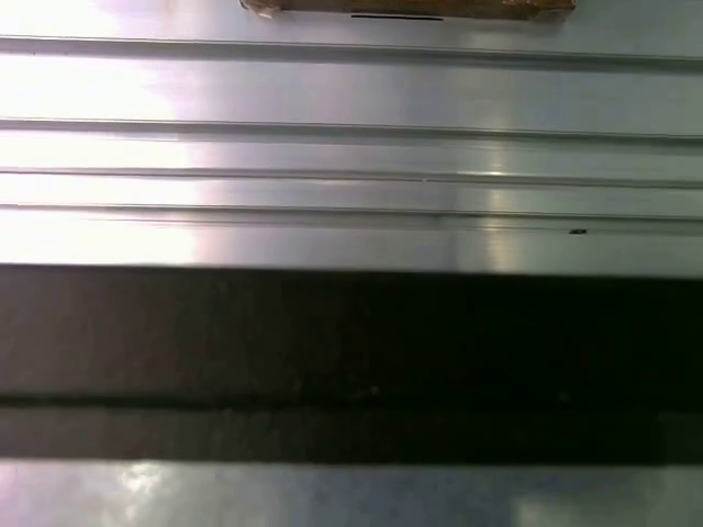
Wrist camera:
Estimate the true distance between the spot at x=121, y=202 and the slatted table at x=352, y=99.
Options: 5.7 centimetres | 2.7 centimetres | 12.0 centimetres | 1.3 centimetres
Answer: 12.0 centimetres
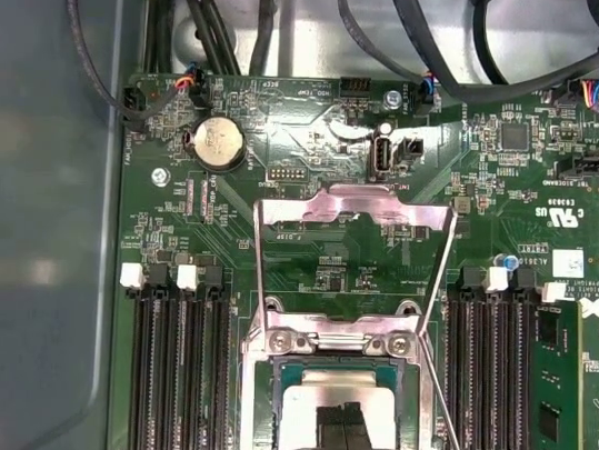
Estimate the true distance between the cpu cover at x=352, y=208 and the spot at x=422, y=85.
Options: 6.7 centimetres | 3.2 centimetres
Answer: 6.7 centimetres
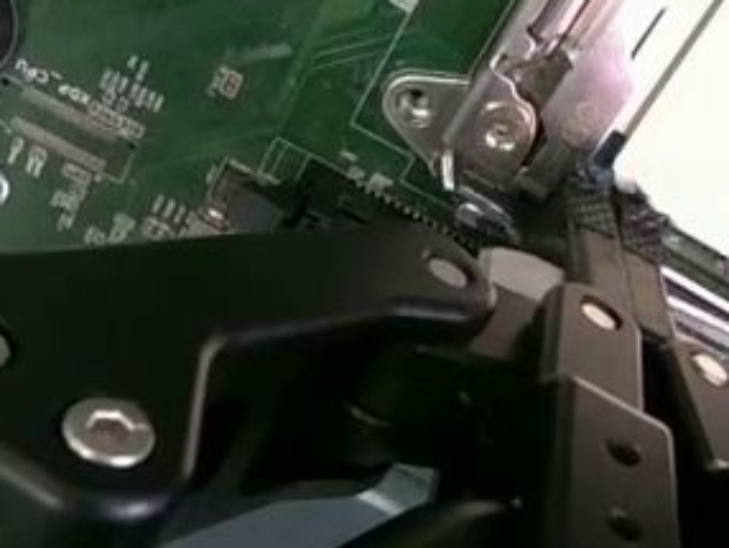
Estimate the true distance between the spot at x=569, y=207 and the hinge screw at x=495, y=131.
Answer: 1.5 centimetres.
